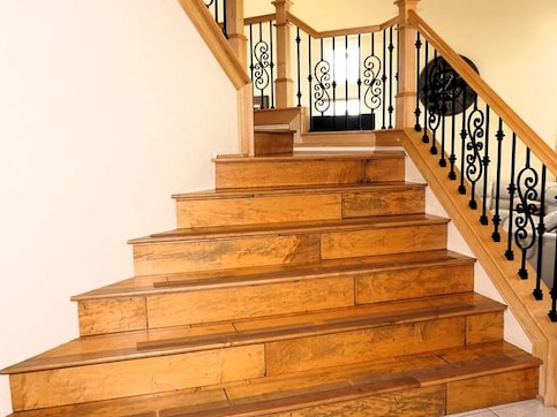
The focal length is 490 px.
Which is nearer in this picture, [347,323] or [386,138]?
[347,323]

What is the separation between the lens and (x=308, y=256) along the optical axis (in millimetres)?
2614

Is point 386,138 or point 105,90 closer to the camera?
point 105,90

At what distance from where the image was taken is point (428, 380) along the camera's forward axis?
2.05 metres

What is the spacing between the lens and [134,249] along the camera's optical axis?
2.42m

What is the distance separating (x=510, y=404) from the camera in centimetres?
217

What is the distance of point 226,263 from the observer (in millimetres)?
2505

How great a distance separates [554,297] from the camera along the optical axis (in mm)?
2228

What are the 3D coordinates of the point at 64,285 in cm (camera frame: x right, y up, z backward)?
(-92, -33, -210)

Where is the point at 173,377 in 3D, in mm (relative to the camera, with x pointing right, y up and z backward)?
(-426, -685, -1991)

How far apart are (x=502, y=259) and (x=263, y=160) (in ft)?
4.84

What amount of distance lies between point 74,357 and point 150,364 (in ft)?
0.97

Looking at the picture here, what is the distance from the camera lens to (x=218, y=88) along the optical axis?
3.15 m

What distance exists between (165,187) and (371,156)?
4.70ft

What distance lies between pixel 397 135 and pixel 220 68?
134 centimetres

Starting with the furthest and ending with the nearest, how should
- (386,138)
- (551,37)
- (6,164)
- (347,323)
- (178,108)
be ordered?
1. (551,37)
2. (386,138)
3. (178,108)
4. (347,323)
5. (6,164)

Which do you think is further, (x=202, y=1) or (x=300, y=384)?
(x=202, y=1)

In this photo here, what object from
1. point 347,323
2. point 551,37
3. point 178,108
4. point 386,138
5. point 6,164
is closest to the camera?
point 6,164

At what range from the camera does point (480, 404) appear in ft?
7.03

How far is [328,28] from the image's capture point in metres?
7.07

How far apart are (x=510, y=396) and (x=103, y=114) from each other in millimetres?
2235

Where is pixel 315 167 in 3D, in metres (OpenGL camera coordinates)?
(0.24, 0.27, -3.21)

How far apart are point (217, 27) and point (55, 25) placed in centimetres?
117
